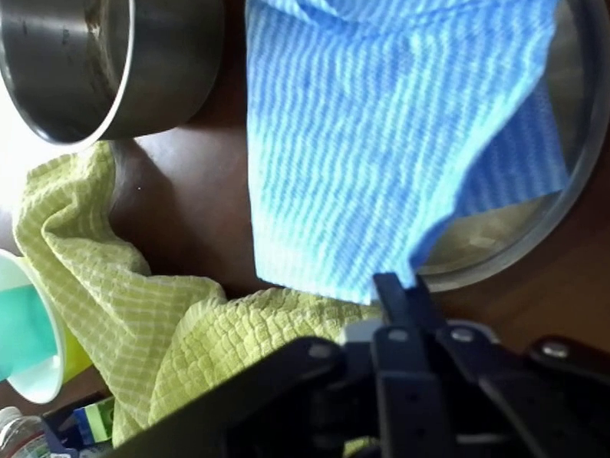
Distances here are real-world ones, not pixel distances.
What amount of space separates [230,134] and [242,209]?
0.162 feet

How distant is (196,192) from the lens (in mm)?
400

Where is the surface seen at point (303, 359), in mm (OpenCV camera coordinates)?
(0, 27, 116)

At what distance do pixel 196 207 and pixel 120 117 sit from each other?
4.03 inches

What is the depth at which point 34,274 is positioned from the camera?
0.433 m

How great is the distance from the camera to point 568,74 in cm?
24.7

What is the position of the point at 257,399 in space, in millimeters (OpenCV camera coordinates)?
(-9, 31, 103)

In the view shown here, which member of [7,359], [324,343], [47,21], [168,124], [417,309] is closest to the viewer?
[324,343]

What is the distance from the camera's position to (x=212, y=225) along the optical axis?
394 mm

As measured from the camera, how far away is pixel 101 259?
397mm

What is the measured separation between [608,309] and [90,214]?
1.169ft

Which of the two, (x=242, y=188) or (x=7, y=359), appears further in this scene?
(x=7, y=359)

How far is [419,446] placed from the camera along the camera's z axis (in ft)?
0.276

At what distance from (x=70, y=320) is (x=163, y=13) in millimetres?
238

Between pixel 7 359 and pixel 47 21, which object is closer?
pixel 47 21

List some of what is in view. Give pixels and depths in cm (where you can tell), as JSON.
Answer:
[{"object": "blue cloth", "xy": [387, 121]}, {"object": "round silver lid", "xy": [487, 240], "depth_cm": 27.8}]

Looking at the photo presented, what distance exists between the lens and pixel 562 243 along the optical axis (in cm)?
26.1

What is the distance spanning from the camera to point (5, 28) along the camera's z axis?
0.381 meters
